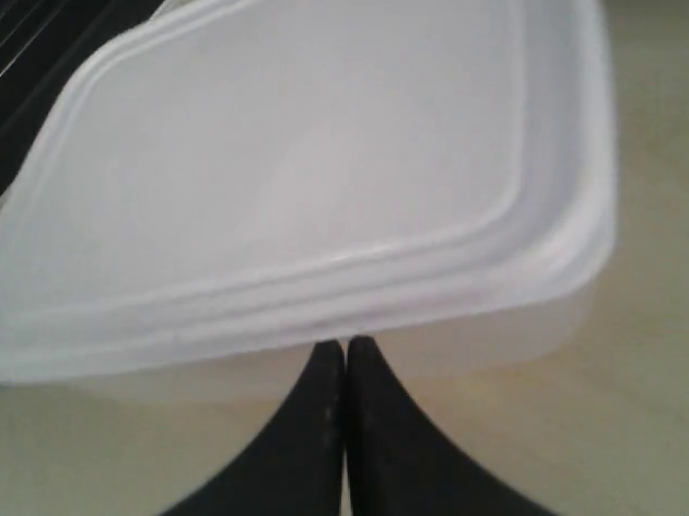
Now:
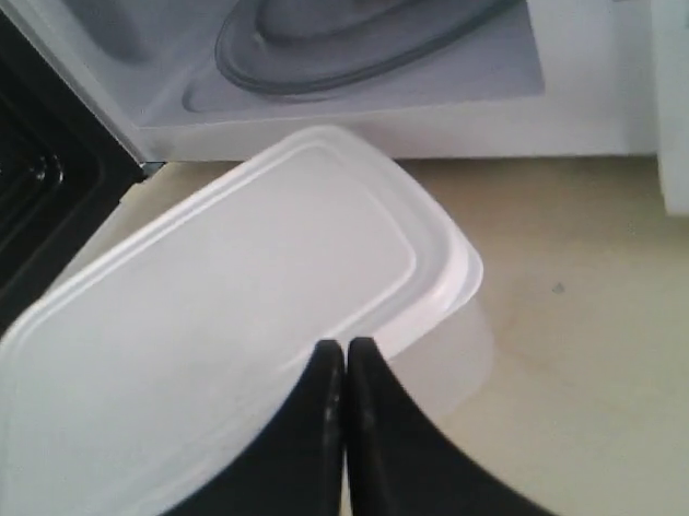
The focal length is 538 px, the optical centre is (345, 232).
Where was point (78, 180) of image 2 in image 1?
out of view
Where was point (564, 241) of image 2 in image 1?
out of view
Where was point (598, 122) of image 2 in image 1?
out of view
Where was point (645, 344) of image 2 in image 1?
out of view
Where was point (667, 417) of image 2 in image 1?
out of view
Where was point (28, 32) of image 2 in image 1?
out of view
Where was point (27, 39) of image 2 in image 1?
out of view
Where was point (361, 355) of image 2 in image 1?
on the gripper
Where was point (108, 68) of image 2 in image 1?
out of view
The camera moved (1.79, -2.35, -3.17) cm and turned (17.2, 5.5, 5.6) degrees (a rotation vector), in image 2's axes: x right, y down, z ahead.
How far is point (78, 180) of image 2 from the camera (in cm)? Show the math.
Match in image 1: out of view, so can't triangulate
Depth by eye ≈ 35.5 cm
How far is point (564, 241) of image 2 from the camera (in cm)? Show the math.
Match in image 1: out of view, so can't triangulate
Depth by eye ≈ 23.0 cm
